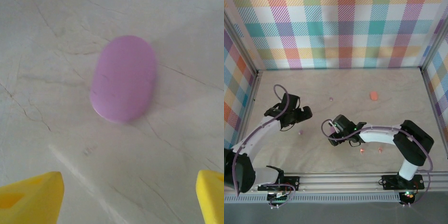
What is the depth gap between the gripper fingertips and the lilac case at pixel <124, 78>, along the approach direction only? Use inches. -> 2.2 inches
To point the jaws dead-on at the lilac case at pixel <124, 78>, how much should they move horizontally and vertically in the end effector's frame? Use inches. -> left by 0.1 inches, up by 1.4 inches
